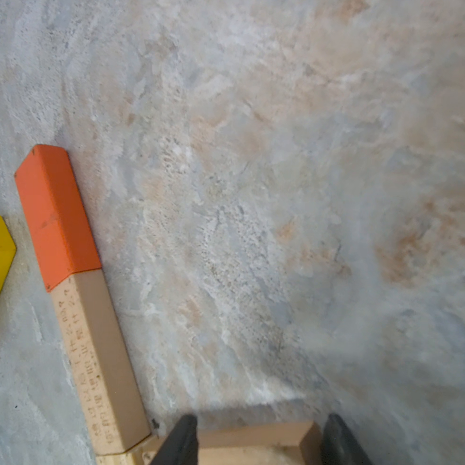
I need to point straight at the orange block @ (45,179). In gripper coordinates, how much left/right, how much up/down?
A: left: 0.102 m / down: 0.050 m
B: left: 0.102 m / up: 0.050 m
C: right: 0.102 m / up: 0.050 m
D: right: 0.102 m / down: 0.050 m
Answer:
B
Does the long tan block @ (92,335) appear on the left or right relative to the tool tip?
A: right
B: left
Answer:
B
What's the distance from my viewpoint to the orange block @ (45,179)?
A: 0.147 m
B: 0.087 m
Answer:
A
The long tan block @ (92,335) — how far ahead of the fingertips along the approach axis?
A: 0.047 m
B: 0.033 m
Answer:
A
